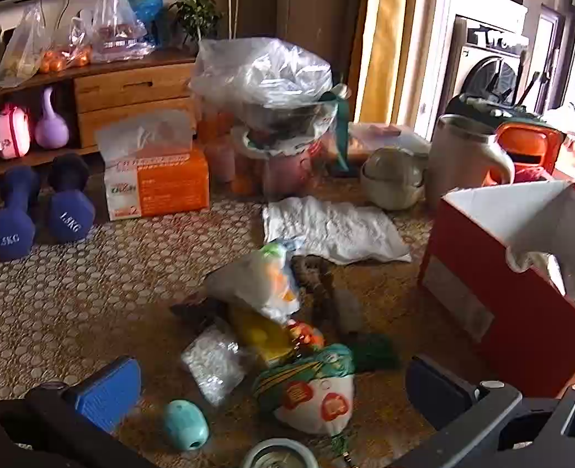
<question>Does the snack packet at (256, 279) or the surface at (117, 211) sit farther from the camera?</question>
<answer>The surface at (117, 211)</answer>
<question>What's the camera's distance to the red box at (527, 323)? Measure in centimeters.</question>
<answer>Around 29.8 cm</answer>
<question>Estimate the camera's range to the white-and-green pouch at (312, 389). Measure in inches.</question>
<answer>Around 10.6 in</answer>
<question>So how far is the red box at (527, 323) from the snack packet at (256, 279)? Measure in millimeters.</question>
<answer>Around 227 mm</answer>
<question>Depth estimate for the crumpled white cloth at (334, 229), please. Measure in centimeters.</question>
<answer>Around 51.2 cm</answer>
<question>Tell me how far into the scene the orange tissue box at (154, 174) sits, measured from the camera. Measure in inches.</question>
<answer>Around 18.8 in</answer>
